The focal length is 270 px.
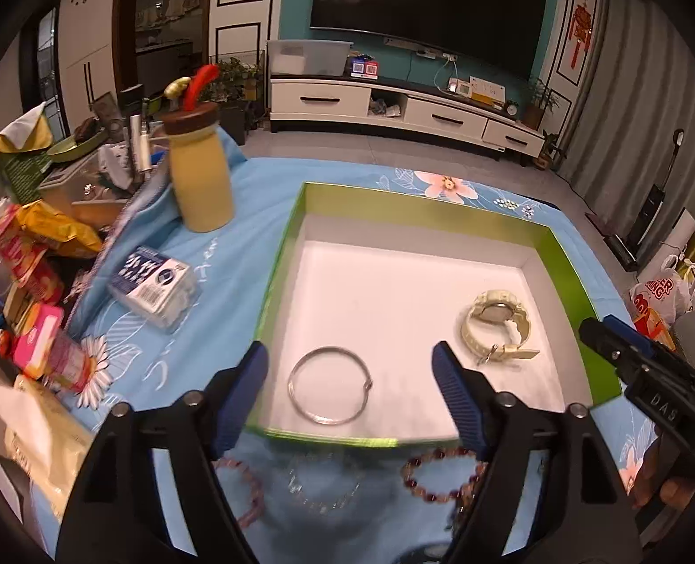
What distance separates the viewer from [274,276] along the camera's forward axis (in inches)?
6.34

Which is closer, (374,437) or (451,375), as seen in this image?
(451,375)

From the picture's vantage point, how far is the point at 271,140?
143.2 centimetres

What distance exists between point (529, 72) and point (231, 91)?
7.179 ft

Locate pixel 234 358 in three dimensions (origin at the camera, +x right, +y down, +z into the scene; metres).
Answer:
(-0.088, 0.060, 0.195)

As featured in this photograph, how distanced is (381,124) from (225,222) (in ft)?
5.15

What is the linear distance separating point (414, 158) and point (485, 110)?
2.213ft

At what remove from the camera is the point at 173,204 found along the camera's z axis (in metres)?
0.26

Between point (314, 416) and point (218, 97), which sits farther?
point (218, 97)

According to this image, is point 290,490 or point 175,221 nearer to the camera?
point 290,490

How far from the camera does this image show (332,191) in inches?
9.23

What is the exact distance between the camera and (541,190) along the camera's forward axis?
1551 millimetres

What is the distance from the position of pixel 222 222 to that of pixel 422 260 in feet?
0.75

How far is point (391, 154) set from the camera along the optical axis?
1.47 meters

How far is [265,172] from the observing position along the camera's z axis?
1.194 feet

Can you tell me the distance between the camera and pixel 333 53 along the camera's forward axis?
1147mm

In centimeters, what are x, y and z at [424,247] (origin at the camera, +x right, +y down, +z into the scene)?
(8.2, -3.7, 28.0)

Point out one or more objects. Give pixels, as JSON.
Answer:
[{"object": "green-rimmed white box", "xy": [331, 436]}, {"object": "dark-red beaded bracelet", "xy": [437, 475]}]
